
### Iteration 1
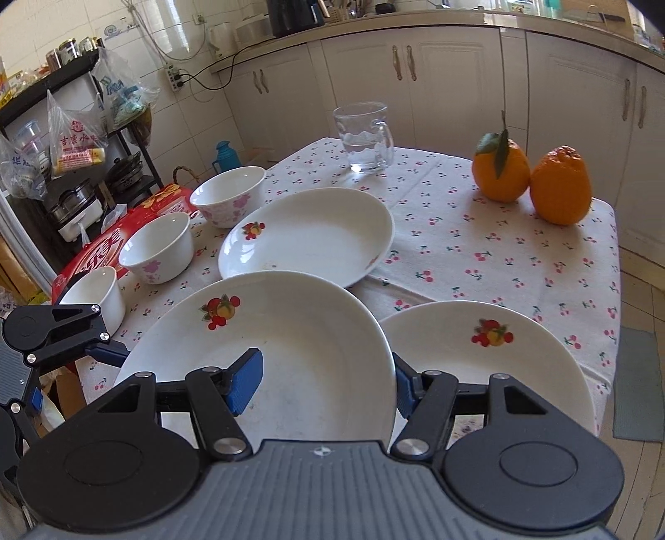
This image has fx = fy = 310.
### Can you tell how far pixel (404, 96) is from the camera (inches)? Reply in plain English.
It's about 39.5 inches away.


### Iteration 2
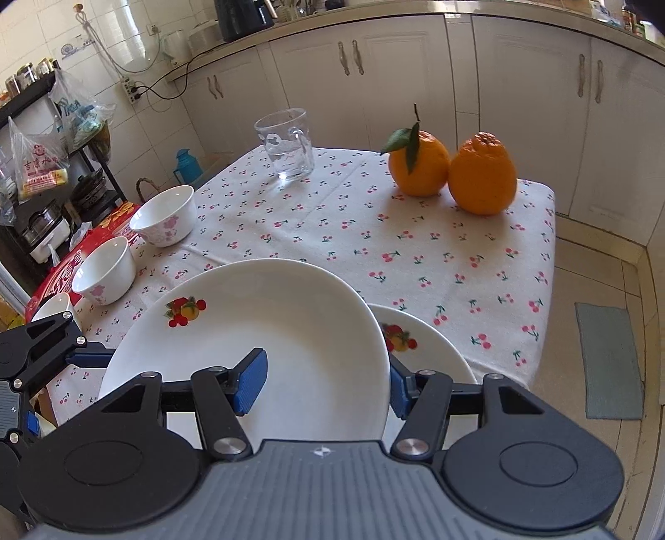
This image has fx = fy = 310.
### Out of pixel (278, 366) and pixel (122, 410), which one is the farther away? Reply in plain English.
Pixel (278, 366) is further away.

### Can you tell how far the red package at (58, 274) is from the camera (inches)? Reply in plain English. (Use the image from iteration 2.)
21.8 inches, roughly.

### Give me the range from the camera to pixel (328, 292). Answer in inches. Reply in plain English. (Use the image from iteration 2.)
6.1 inches from the camera.

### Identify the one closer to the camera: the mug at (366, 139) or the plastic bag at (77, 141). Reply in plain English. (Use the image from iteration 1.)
the mug

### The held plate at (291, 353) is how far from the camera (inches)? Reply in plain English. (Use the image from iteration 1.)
The held plate at (291, 353) sits about 6.5 inches away.

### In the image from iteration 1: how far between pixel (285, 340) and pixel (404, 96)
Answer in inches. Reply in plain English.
46.3 inches

